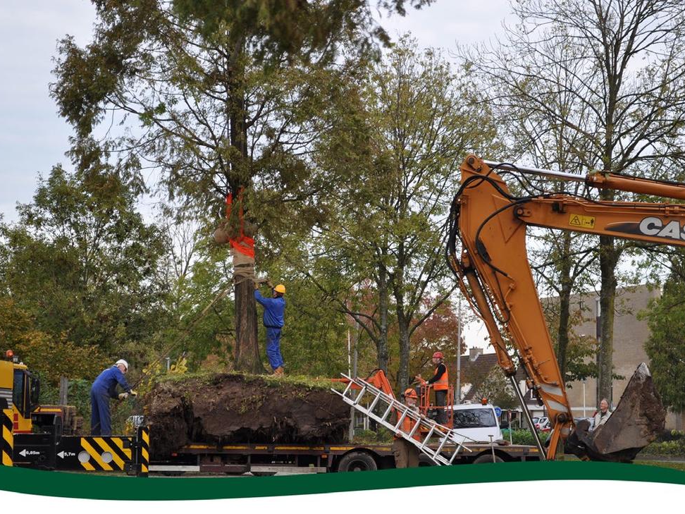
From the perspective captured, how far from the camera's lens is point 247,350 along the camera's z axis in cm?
1622

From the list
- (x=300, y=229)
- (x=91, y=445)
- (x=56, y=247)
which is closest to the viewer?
(x=91, y=445)

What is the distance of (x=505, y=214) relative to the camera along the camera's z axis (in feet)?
44.0

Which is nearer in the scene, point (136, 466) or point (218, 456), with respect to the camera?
point (136, 466)

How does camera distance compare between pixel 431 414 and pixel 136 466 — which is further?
pixel 431 414

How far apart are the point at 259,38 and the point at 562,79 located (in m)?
12.4

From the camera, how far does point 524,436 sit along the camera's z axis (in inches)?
1367

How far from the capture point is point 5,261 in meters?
25.7

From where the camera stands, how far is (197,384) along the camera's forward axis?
48.6ft

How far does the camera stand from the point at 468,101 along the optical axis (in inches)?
1045

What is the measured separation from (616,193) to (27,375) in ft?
43.1

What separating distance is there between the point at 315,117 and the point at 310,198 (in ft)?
6.74

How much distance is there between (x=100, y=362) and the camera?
28.6 metres

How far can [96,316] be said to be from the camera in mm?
30434

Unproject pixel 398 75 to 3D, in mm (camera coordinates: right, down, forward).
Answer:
(1844, -5960, 28829)

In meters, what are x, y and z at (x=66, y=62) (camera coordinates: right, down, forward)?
(-4.87, -3.43, 15.46)

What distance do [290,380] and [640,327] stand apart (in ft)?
165

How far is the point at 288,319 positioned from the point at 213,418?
14.9 metres

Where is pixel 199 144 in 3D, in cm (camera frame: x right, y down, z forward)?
(-261, -204, 1595)

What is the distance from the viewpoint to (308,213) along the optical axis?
17953mm

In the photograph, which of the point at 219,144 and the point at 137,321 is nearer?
the point at 219,144

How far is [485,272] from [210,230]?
719 cm

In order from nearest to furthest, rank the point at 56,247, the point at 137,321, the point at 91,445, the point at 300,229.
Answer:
the point at 91,445
the point at 300,229
the point at 56,247
the point at 137,321
